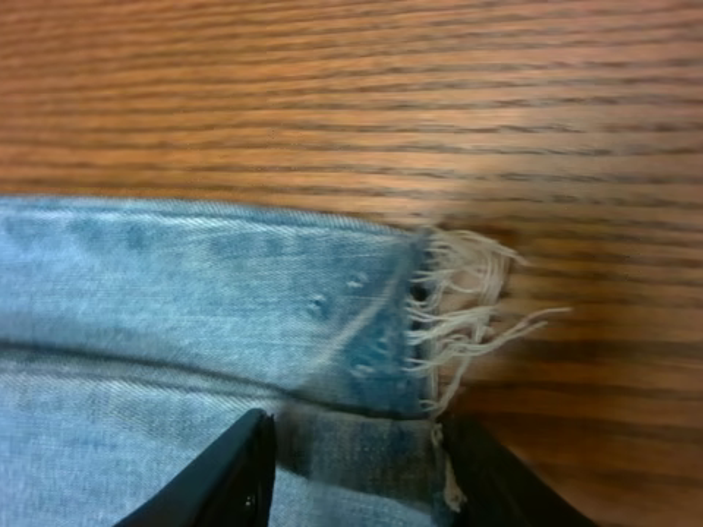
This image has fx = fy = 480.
depth of pixel (336, 395): 4.4 in.
true distance pixel (172, 138) to pixel (336, 395): 3.2 in.
straight-line distance pixel (476, 453) to pixel (615, 362): 1.7 in.
